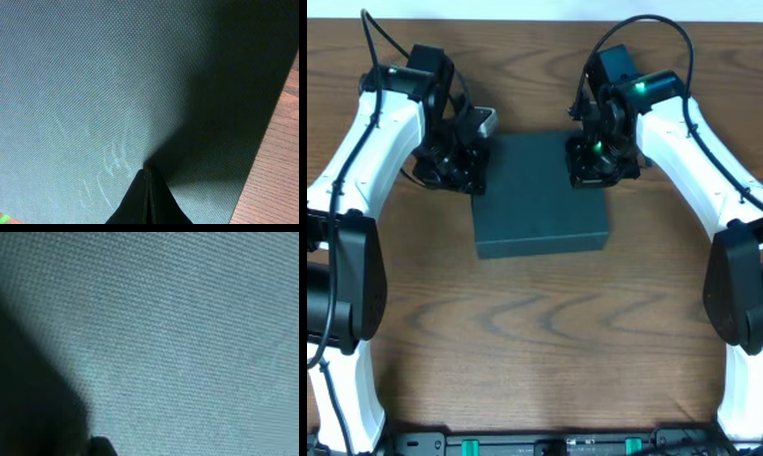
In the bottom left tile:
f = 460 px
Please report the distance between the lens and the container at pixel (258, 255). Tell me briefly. The container at pixel (258, 255) has a depth from the camera of 11.0 centimetres.
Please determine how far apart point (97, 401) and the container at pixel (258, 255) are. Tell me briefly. The straight-line distance between point (97, 401) and the container at pixel (258, 255) is 5.0 centimetres.
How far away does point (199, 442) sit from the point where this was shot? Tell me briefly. In camera coordinates, point (199, 442) has a depth of 12.1 centimetres.
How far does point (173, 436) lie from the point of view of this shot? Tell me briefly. The range from the camera to point (173, 436) is 11.6 centimetres.
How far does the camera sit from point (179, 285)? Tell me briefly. Seen from the camera, point (179, 285) lies at a depth of 10.2 centimetres.
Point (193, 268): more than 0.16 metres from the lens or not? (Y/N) N.
